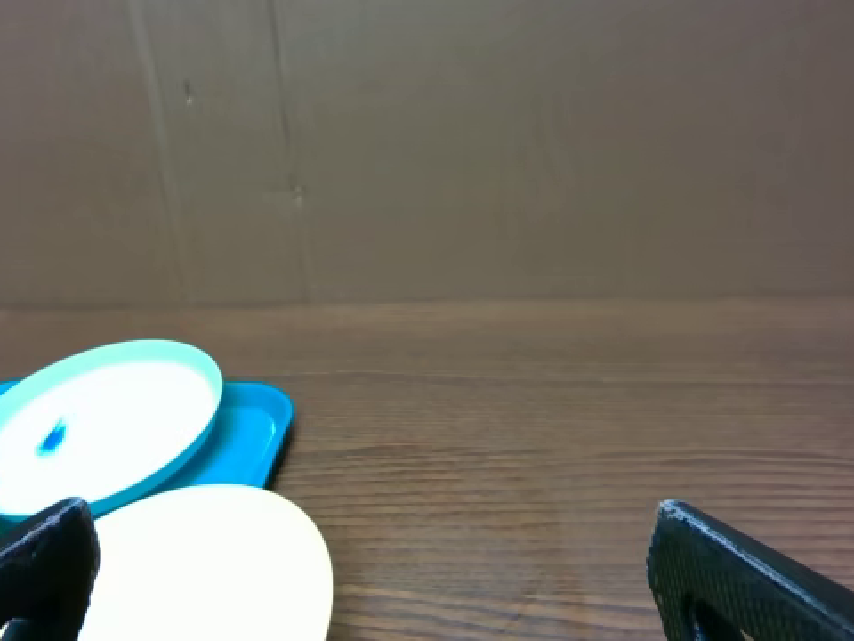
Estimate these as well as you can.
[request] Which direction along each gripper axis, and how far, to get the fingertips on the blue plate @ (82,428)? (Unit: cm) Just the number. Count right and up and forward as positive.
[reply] (-22.5, -19.1, 29.6)
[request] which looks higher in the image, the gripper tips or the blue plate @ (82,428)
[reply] The blue plate @ (82,428).
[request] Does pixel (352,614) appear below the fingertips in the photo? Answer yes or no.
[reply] Yes.
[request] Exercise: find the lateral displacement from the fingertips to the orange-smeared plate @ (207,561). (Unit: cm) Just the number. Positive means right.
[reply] -9.0
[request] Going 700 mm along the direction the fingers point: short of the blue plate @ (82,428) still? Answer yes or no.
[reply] No.
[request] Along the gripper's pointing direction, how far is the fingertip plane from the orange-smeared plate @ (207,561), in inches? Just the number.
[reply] 6.2
